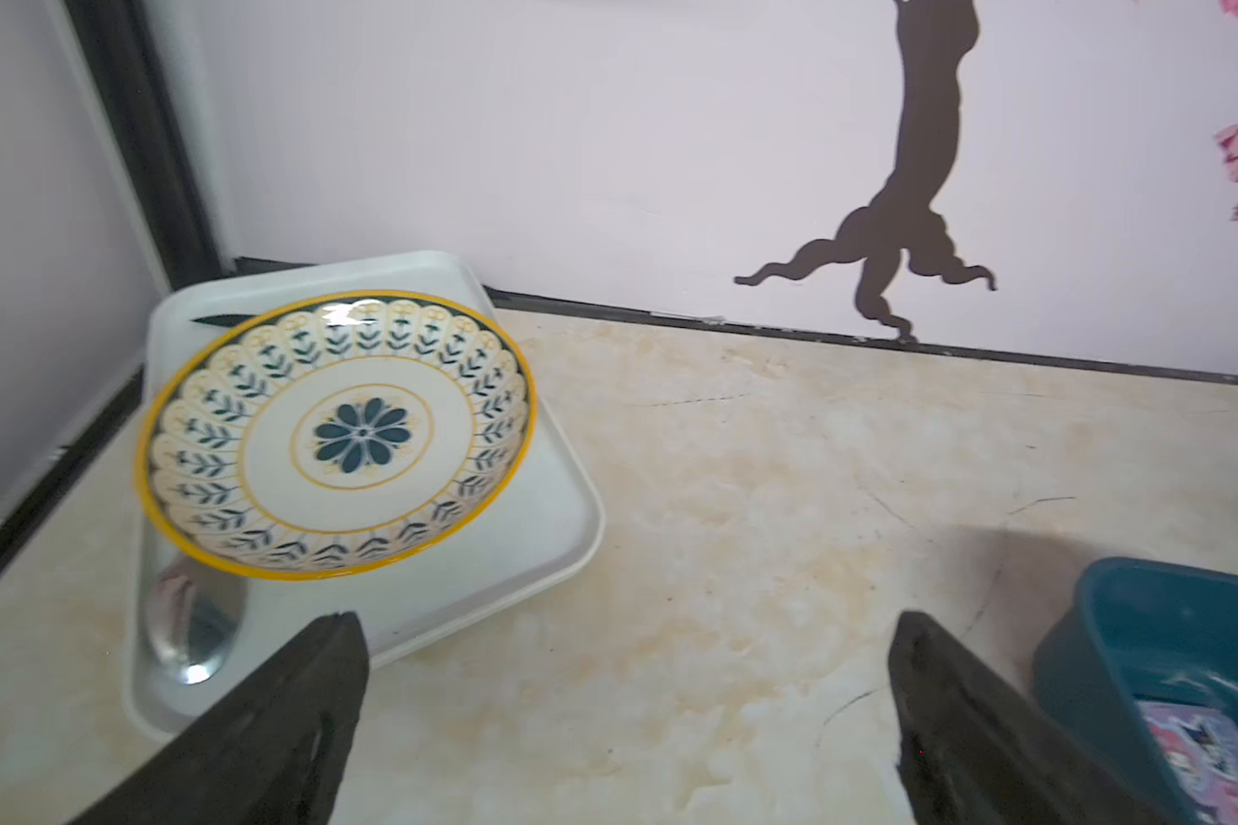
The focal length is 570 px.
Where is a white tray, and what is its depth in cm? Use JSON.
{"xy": [532, 540], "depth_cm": 31.0}
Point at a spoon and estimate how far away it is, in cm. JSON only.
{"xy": [195, 599], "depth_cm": 25.7}
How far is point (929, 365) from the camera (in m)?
0.498
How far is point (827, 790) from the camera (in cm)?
24.5
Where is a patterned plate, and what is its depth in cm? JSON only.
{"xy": [340, 431], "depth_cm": 33.7}
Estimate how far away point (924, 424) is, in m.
0.439
